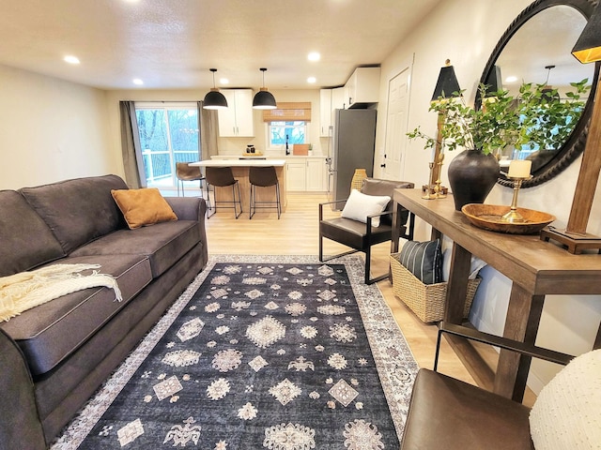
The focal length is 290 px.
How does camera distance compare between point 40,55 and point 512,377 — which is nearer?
point 512,377

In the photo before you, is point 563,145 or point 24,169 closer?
point 563,145

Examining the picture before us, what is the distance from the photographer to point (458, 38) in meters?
2.23

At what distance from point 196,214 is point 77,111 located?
5492 millimetres

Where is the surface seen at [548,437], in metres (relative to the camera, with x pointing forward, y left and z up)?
(0.69, -0.58, -0.50)

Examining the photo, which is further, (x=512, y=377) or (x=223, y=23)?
(x=223, y=23)

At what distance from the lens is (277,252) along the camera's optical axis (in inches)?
131

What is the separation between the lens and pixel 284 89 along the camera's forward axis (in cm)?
680

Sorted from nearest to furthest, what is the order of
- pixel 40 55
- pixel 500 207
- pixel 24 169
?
pixel 500 207, pixel 40 55, pixel 24 169

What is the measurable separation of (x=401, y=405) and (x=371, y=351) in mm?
389

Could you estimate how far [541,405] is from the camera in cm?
75

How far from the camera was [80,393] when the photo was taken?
4.26ft

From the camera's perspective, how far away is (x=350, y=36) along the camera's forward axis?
3332 millimetres

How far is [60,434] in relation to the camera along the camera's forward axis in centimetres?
122

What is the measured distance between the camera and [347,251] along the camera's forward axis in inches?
131

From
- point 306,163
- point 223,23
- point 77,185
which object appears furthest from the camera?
point 306,163

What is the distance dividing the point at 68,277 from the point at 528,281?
202cm

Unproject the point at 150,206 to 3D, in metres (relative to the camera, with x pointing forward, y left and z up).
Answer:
(2.54, 1.30, 0.16)

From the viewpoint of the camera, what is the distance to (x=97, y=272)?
1.60 meters

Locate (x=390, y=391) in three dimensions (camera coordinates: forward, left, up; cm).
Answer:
(145, -44, -82)

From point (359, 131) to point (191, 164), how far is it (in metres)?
2.92

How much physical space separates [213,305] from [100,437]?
1.08 meters

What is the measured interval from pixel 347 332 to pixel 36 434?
1530 millimetres
